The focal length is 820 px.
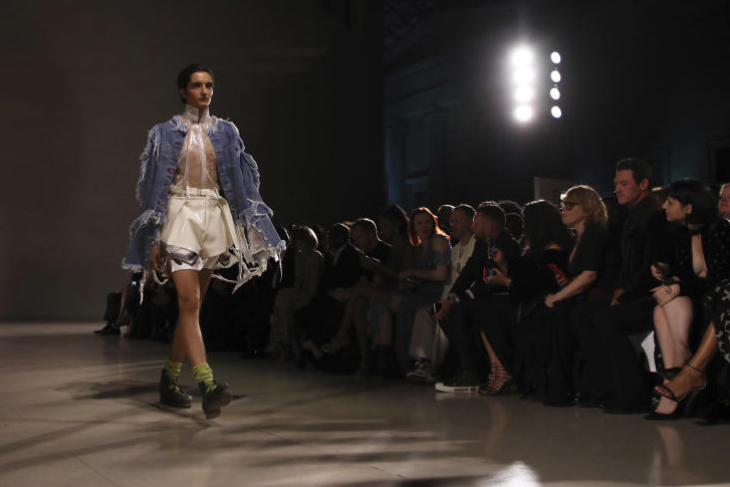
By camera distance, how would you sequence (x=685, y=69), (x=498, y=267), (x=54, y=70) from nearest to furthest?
(x=498, y=267) → (x=54, y=70) → (x=685, y=69)

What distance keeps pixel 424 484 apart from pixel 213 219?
227 cm

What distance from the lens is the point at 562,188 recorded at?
9.16m

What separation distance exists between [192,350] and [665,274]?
2660mm

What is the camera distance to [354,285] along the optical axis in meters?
6.98

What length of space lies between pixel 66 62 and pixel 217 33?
3.27 m

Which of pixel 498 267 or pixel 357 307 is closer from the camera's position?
pixel 498 267

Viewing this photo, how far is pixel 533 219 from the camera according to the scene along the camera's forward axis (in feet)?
18.9

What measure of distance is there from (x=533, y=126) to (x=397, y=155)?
8678 mm

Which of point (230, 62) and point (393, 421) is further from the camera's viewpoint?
point (230, 62)

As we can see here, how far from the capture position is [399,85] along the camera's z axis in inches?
1282

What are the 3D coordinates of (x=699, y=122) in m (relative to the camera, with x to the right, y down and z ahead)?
(7.92, -2.88, 19.38)

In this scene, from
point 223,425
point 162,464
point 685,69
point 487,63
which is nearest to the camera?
point 162,464

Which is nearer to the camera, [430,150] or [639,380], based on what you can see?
[639,380]

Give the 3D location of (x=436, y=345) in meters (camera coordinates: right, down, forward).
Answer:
(0.54, 0.78, 6.30)

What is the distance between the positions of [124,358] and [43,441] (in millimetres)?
4093

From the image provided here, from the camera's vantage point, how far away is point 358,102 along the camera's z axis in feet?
66.6

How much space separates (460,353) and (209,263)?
2109mm

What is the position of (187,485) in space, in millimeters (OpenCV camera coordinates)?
(-618, 841, 2879)

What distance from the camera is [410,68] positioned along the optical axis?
104 feet

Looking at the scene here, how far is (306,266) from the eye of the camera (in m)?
7.74

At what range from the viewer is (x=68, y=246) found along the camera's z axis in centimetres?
1487

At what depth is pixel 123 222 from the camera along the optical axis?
1540 cm
